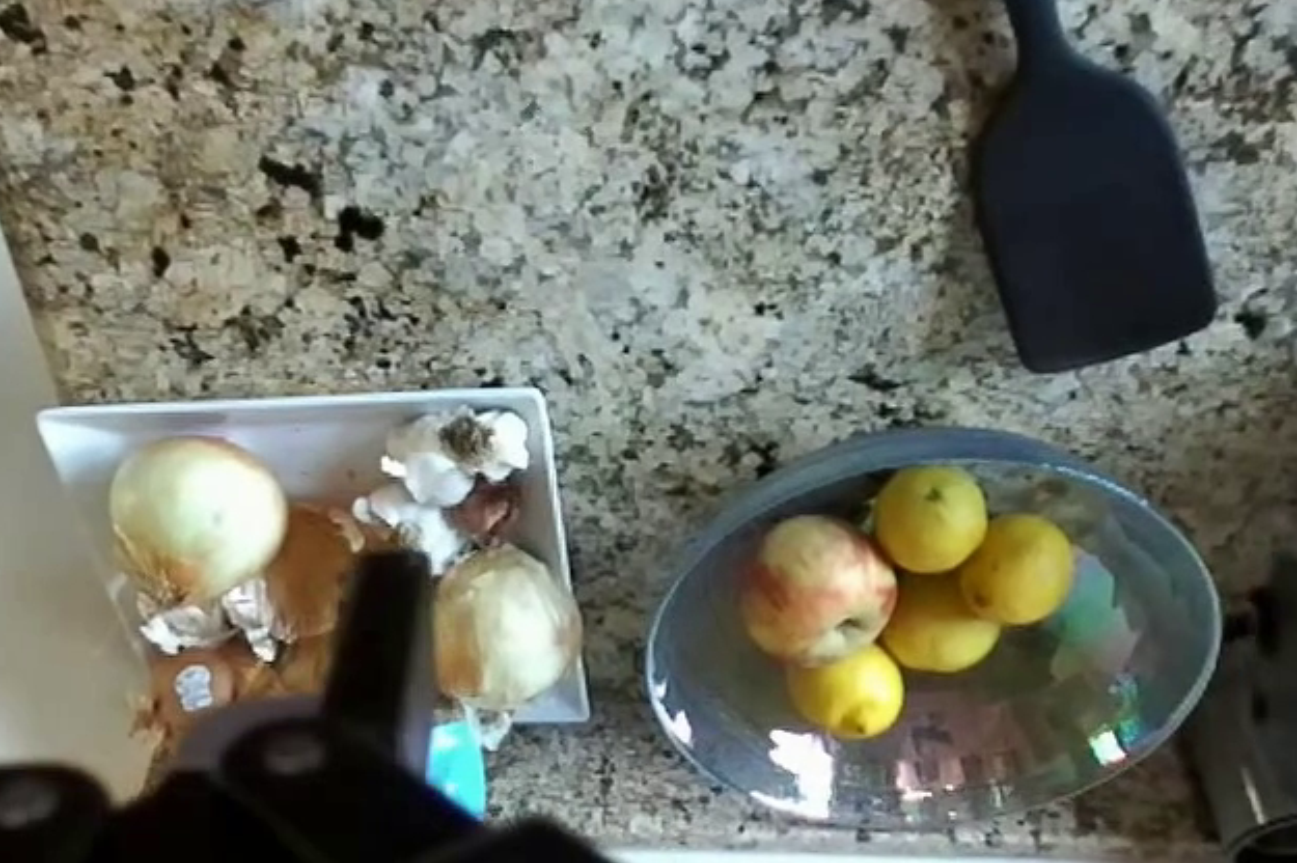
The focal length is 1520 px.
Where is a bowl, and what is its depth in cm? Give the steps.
Position in the image: (1024, 727)
Opposite edges: (650, 628), (1219, 628)
Apparent size = 1219 − 650 = 569 px
Real size ≈ 28.9 cm
Depth = focal length × real size ÷ apparent size = 1520 × 28.9 ÷ 569 = 77.2 cm
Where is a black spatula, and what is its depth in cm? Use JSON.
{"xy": [1088, 223], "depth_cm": 71.8}
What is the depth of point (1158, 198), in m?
0.708
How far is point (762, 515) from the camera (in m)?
0.820
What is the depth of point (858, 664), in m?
0.857
